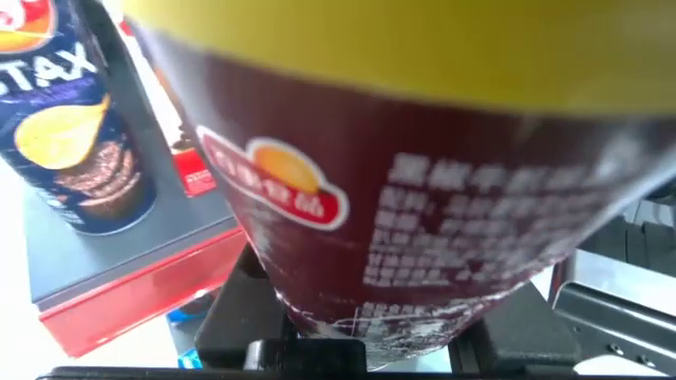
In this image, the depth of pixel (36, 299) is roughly 8.3 inches.
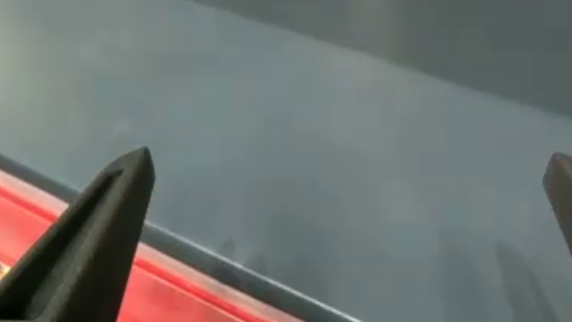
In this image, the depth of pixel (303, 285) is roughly 7.9 inches.
